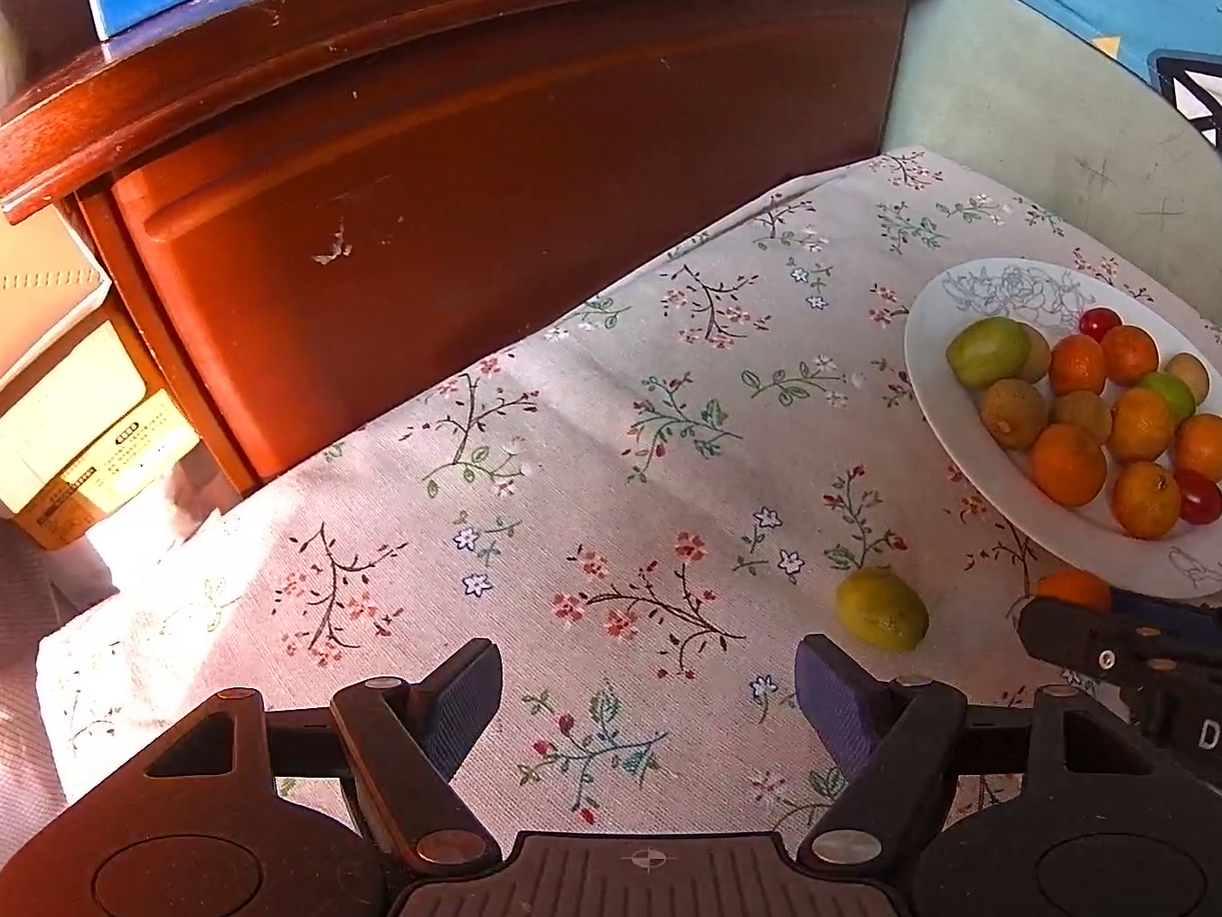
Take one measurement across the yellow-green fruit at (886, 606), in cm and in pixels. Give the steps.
Physical span ≈ 2.3 cm
Edge pixels: (854, 639), (908, 585)
Apparent span = √((908 - 854)² + (639 - 585)²) = 76 px
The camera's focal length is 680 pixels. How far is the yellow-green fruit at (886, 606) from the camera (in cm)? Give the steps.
Depth = focal length × physical span / apparent span = 680 × 2.3 / 76 = 20.6 cm
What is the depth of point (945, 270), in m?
0.325
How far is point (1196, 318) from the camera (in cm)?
30.2
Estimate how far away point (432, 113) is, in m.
0.198
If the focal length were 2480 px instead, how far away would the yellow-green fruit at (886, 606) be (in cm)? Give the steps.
Depth = focal length × physical span / apparent span = 2480 × 2.3 / 76 = 75.1 cm
